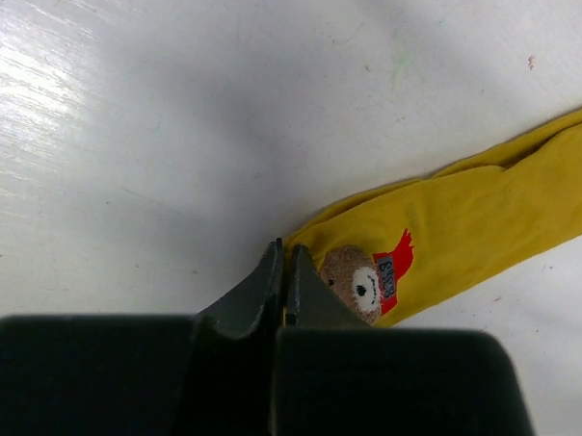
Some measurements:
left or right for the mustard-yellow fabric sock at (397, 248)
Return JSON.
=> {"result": "right"}
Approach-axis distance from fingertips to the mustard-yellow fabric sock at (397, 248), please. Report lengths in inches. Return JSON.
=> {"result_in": 0.5}
